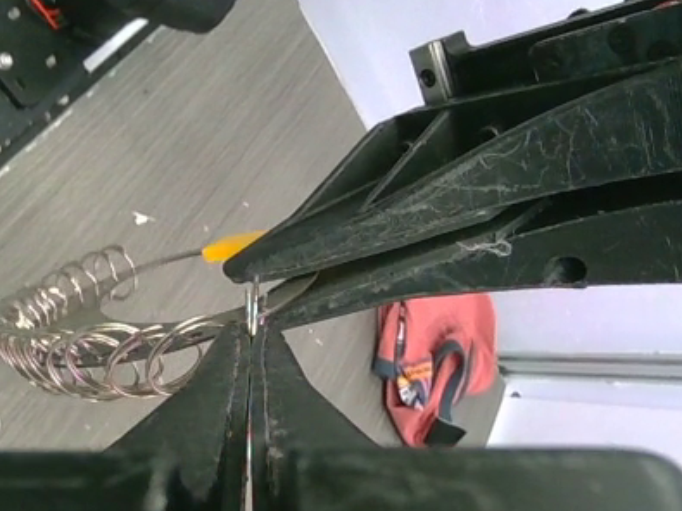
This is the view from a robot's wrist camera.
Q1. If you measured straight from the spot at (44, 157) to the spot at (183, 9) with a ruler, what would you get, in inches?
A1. ~5.9 in

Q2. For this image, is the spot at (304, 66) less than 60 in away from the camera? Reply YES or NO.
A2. YES

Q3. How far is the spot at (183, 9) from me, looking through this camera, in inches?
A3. ~16.7 in

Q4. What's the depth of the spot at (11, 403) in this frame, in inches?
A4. ~17.0 in

